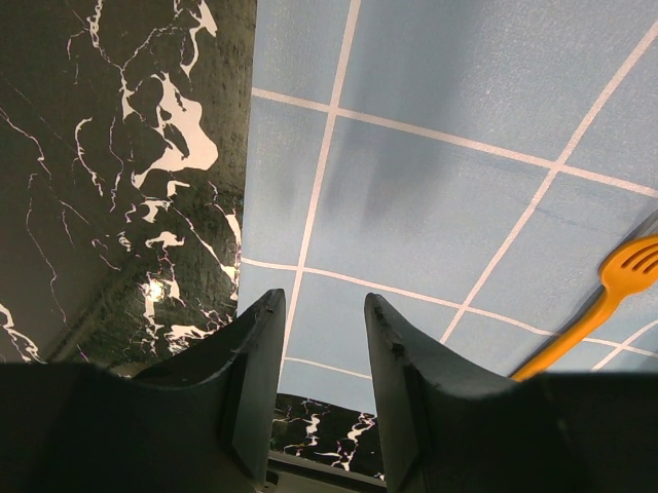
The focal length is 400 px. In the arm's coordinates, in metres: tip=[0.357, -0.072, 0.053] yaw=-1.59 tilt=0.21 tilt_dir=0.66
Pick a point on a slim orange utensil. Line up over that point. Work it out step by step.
Slim orange utensil: at (629, 269)
Going straight down, the gripper lands at: (338, 235)
Offset right in the picture ≈ 0.119 m
Offset up in the picture ≈ 0.003 m
Picture right, in the arm's axes = (cos(yaw), sin(yaw)) = (cos(-1.59), sin(-1.59)) = (-0.019, -1.000)
Picture up, in the arm's axes = (-sin(yaw), cos(yaw)) = (1.000, -0.019)
Move = offset right × picture right + offset up × picture up = 0.119 × (-0.019, -1.000) + 0.003 × (1.000, -0.019) = (0.001, -0.119) m
Target = tip + move = (0.357, -0.072) + (0.001, -0.119) = (0.358, -0.191) m
Distance to move = √(0.001² + (-0.119)²) = 0.119 m
Lined up to begin with (within 0.02 m)? 0.119 ≥ 0.02, so no
